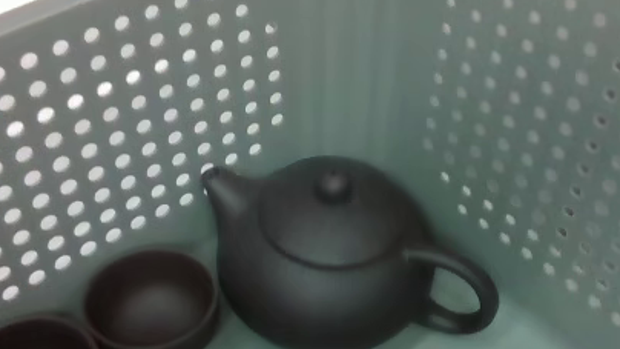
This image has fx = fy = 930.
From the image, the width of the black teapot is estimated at 0.08 meters.
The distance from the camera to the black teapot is 0.33 meters.
